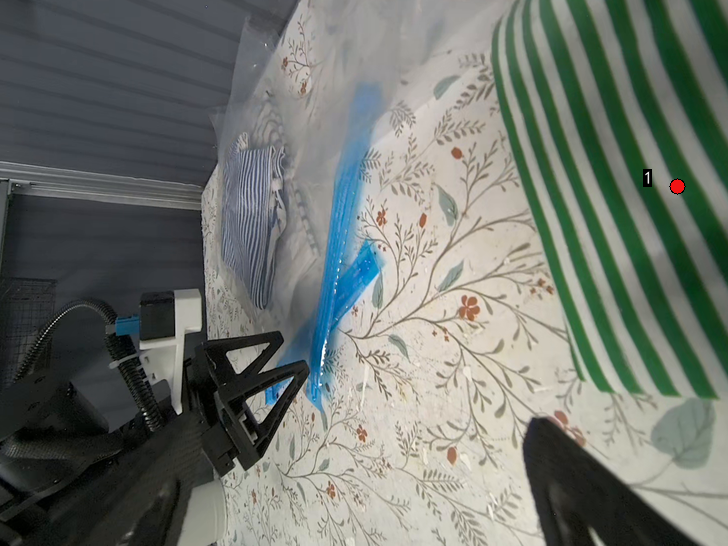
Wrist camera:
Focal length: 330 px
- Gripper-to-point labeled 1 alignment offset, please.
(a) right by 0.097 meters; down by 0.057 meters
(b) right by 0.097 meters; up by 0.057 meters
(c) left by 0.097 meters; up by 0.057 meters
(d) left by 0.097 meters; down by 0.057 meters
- b
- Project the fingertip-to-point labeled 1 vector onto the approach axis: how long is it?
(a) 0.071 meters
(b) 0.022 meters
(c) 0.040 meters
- c
